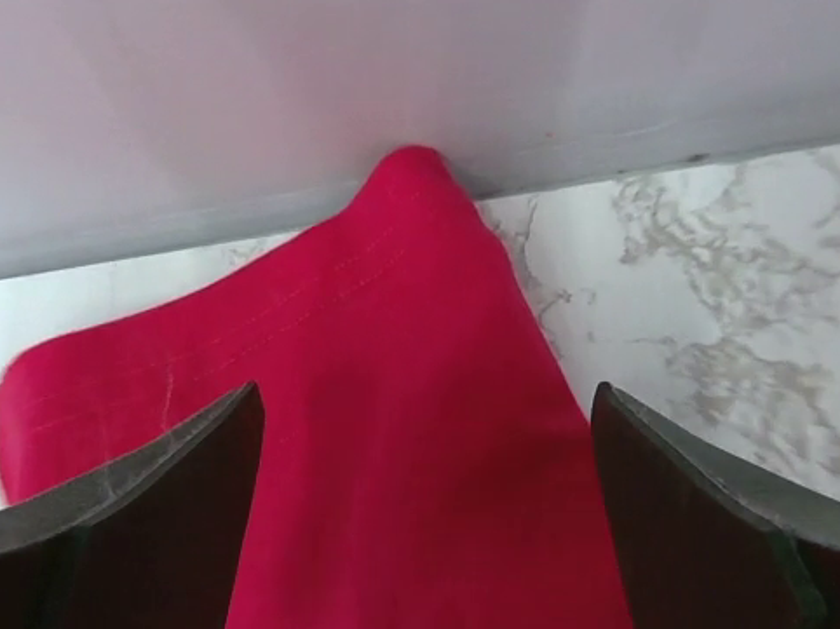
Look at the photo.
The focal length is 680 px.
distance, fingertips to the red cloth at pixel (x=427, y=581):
3.8 centimetres
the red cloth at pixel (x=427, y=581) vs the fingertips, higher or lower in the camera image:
lower
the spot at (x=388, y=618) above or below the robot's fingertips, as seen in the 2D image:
below
